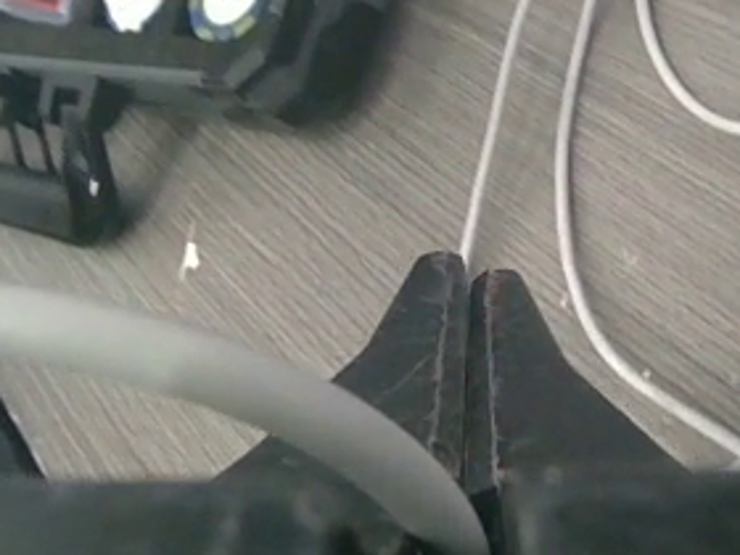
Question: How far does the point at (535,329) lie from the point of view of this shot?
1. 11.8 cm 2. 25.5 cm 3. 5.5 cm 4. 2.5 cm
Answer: 1.

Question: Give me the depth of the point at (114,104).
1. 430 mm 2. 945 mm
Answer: 1.

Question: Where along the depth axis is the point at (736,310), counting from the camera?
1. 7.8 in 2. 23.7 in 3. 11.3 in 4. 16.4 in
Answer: 3.

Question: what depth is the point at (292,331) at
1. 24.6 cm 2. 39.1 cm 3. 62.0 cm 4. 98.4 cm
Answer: 2.

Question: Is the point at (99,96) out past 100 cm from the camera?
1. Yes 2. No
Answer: 2.

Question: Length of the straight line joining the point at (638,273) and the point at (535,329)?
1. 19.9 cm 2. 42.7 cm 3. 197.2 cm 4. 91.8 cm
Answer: 1.

